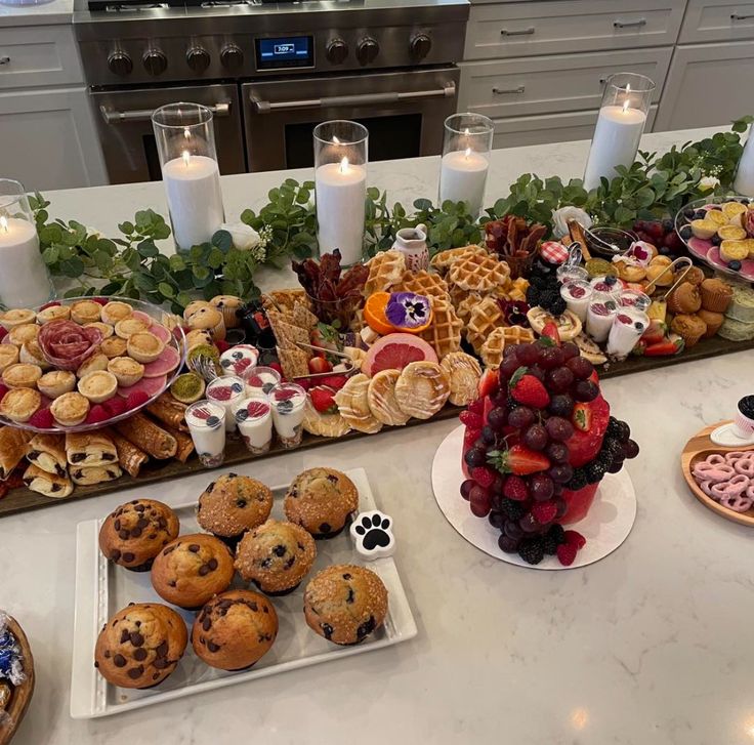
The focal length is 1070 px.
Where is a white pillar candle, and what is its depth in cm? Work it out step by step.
Position in the image: (341, 209)
Edge pixels: (340, 161), (344, 264)
Size in the image = √((344 − 340)² + (264 − 161)²) = 103 px
Real size ≈ 14.3 cm
Depth = focal length × real size / size in the image = 1070 × 14.3 / 103 = 148.6 cm
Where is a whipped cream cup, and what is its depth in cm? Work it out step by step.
Position in the image: (207, 431)
Edge pixels: (203, 400), (213, 467)
Size in the image = √((213 − 203)² + (467 − 400)²) = 68 px
Real size ≈ 7.8 cm
Depth = focal length × real size / size in the image = 1070 × 7.8 / 68 = 122.7 cm
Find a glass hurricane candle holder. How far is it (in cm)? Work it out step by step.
Position in the image: (190, 171)
Edge pixels: (180, 104), (199, 243)
Size in the image = √((199 − 180)² + (243 − 104)²) = 140 px
Real size ≈ 19.3 cm
Depth = focal length × real size / size in the image = 1070 × 19.3 / 140 = 147.5 cm
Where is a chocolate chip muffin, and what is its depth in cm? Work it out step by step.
Position in the image: (140, 645)
Edge pixels: (100, 672), (180, 617)
Size in the image = √((180 − 100)² + (672 − 617)²) = 97 px
Real size ≈ 9.5 cm
Depth = focal length × real size / size in the image = 1070 × 9.5 / 97 = 104.8 cm
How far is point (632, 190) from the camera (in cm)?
163.2
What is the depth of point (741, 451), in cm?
126.1
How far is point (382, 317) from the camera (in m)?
1.35
